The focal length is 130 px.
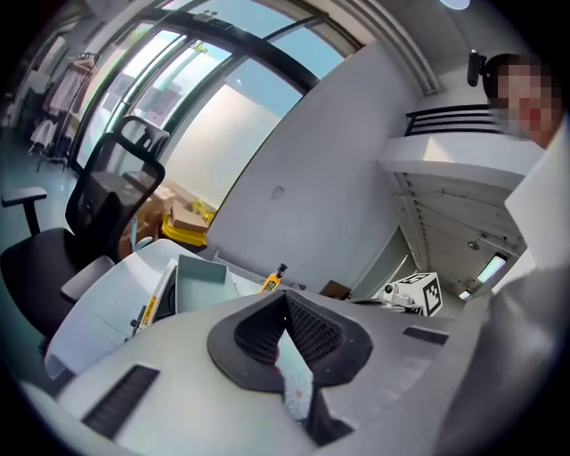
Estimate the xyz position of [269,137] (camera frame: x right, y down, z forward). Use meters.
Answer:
(-0.131, -0.779, 1.037)

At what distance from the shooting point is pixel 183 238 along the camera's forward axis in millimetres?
891

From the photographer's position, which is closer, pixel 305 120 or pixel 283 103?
pixel 305 120

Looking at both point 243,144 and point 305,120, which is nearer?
point 305,120

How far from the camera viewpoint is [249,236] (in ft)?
4.13

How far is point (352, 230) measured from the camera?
163.5 centimetres

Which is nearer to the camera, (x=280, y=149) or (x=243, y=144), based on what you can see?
(x=280, y=149)

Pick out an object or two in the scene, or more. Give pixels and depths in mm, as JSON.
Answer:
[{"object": "pan", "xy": [198, 283], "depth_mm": 320}]

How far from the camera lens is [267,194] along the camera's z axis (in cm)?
118.9

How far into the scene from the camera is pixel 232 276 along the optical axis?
23.21 inches

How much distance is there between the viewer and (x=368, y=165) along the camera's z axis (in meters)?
1.40

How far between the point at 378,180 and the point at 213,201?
2043 mm

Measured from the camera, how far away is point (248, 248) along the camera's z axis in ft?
4.22

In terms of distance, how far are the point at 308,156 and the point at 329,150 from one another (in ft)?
0.85

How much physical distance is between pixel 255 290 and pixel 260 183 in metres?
0.88

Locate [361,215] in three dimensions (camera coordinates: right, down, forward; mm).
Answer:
(992, -159, 1604)

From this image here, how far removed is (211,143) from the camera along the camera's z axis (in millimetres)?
1153

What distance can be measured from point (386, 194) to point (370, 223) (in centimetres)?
50.2
